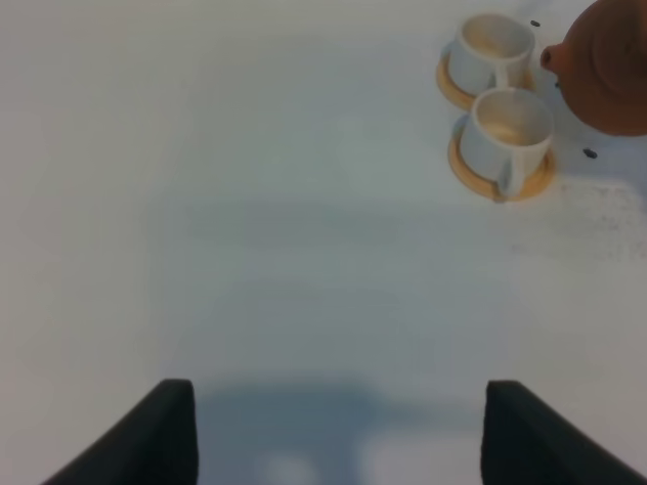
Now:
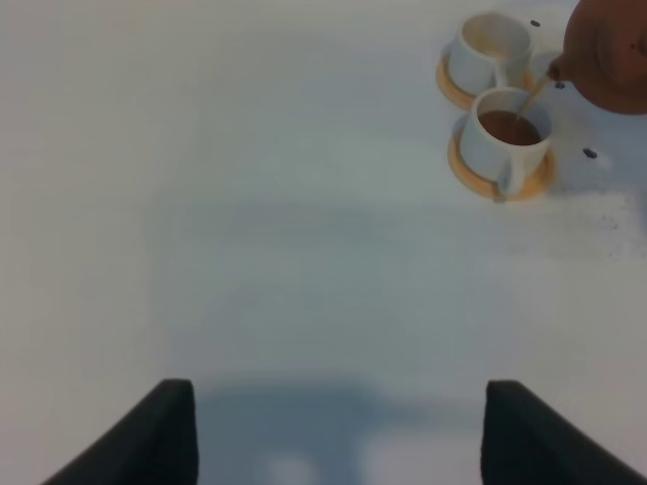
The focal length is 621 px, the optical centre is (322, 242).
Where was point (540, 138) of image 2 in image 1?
[540, 138]
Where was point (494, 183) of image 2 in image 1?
[495, 183]
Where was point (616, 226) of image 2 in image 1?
[617, 226]
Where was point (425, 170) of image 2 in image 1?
[425, 170]
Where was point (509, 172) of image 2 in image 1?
[509, 172]
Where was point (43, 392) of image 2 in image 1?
[42, 392]
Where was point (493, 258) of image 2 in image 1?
[493, 258]
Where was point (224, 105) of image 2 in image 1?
[224, 106]
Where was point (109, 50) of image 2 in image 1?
[109, 50]
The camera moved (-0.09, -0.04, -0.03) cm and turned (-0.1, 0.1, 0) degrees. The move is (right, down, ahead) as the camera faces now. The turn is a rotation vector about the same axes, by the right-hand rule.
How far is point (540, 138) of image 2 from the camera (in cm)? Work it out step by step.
Same point in image 1: (540, 138)
Lens distortion: small
Without the rotation = (540, 138) rotated by (0.1, -0.1, 0) degrees = (539, 137)
Disparity in x = 539 - 540 = -1 px, too small to triangulate
Depth: about 40.3 cm
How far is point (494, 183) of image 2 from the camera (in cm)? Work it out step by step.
Same point in image 1: (495, 183)
Lens distortion: small
Without the rotation = (495, 183) rotated by (0.1, -0.1, 0) degrees = (494, 182)
Disparity in y = 182 - 183 = -1 px, too small to triangulate
Depth: about 41.0 cm
